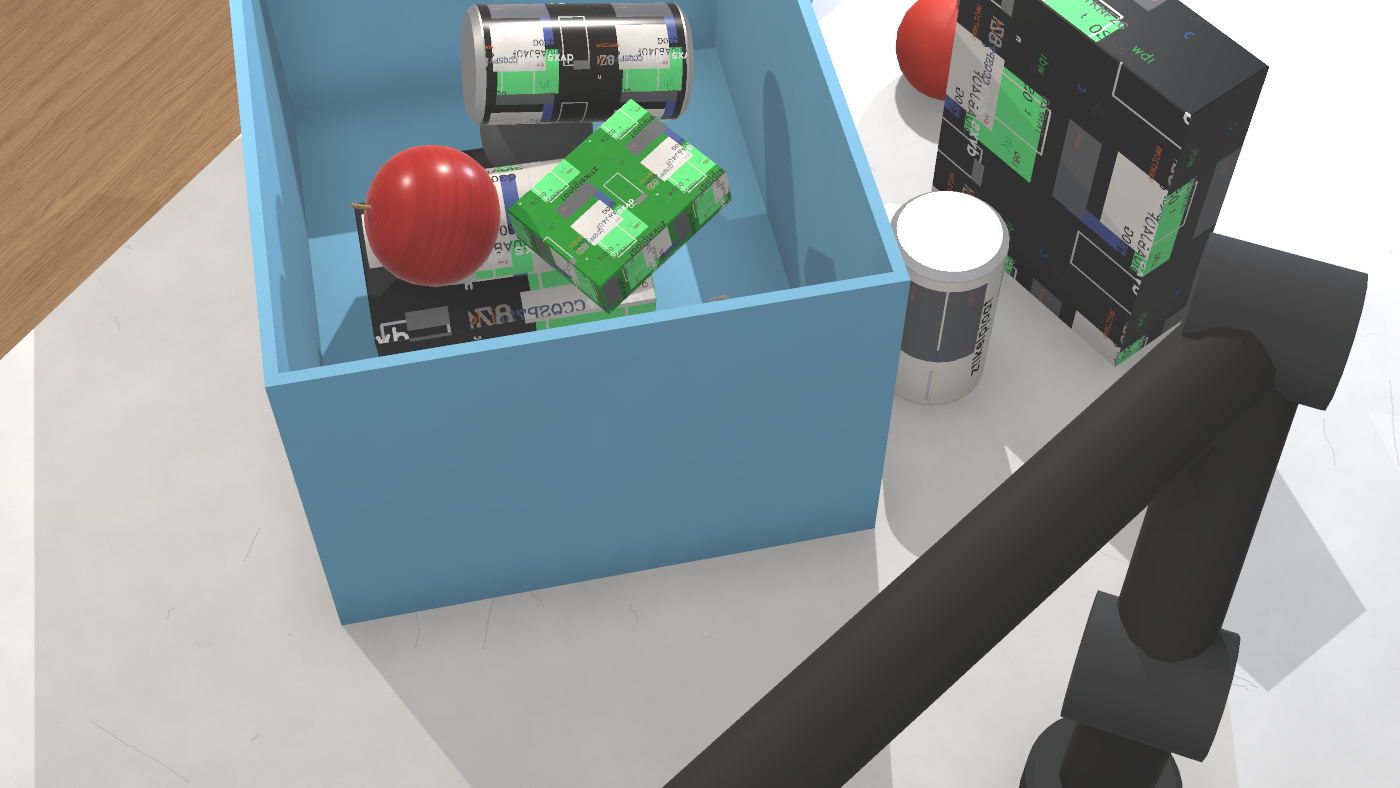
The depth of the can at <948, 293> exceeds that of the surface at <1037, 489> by 28.4 cm.
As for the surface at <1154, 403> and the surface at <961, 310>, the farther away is the surface at <961, 310>.
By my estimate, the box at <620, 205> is 97.2 cm from the camera.
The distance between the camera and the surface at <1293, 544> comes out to 104.2 cm.
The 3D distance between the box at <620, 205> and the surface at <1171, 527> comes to 34.1 cm.
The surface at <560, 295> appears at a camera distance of 105.8 cm.
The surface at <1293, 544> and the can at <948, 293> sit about 24.4 cm from each other.
